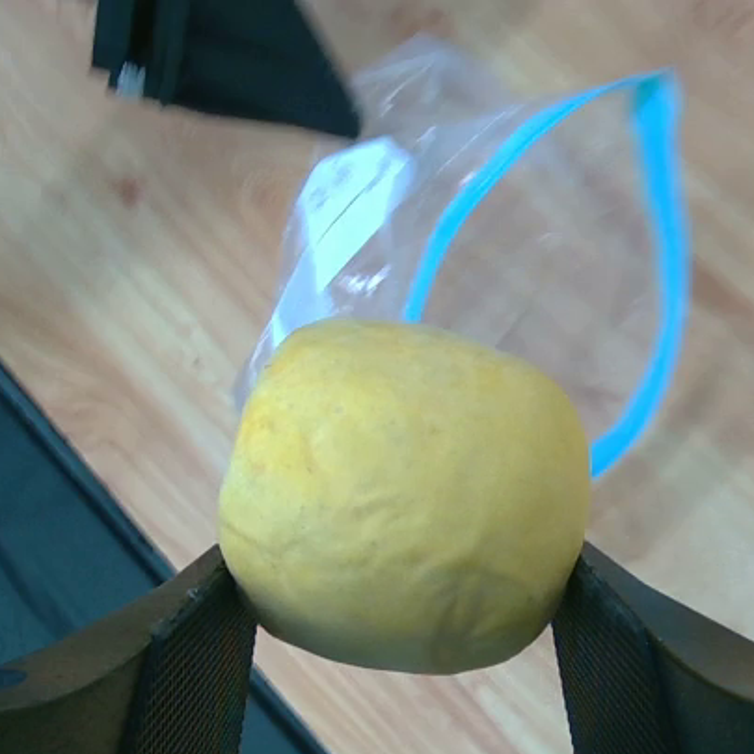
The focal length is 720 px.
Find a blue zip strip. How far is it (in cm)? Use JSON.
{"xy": [654, 92], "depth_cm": 30.9}
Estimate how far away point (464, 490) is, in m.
0.104
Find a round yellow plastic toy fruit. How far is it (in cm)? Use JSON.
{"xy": [406, 494], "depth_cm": 10.2}
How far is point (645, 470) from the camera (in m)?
0.305
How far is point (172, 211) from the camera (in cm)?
36.6
